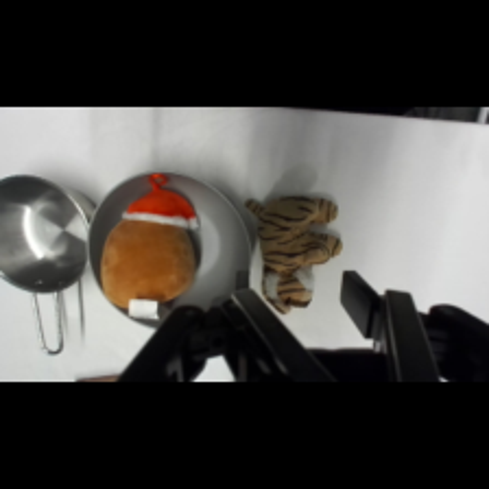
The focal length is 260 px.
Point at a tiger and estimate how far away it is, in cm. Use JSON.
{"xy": [289, 247], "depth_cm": 27.5}
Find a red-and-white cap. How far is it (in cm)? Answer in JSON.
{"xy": [160, 206], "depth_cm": 27.8}
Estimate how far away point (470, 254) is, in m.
0.329
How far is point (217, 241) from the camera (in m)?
0.335
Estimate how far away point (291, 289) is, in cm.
29.2
